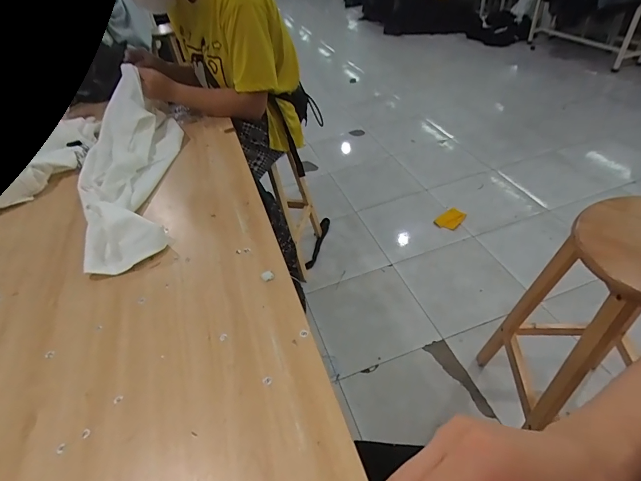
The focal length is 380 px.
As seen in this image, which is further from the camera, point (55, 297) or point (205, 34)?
point (205, 34)

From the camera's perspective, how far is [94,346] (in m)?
0.518

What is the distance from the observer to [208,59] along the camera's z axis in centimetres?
103.8

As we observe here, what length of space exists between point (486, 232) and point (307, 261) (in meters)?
0.802

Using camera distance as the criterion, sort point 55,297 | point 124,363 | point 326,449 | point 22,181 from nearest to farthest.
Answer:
point 326,449
point 124,363
point 55,297
point 22,181

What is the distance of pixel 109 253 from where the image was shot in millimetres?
618

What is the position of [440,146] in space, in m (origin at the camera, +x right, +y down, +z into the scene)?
(0.725, -0.566, 2.264)

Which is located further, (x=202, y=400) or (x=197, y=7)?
(x=197, y=7)

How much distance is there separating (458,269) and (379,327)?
15.94 inches

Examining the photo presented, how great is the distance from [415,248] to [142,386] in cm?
134.4

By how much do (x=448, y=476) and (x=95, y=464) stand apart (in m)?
0.408

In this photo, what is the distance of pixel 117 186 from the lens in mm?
781

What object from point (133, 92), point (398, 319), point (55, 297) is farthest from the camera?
point (398, 319)

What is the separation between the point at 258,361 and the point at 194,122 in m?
0.759

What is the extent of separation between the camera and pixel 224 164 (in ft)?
2.691

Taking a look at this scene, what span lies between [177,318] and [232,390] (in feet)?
0.479

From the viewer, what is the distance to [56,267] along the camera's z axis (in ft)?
2.122

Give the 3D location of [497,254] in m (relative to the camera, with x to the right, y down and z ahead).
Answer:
(0.753, 0.060, 1.600)

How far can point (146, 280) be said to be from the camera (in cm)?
59.6

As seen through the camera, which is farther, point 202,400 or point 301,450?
point 202,400

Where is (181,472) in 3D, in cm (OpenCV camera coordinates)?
(-14.4, 24.0, 39.0)

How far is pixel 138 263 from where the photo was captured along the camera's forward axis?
0.628 m

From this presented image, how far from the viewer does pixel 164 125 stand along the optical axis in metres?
0.955
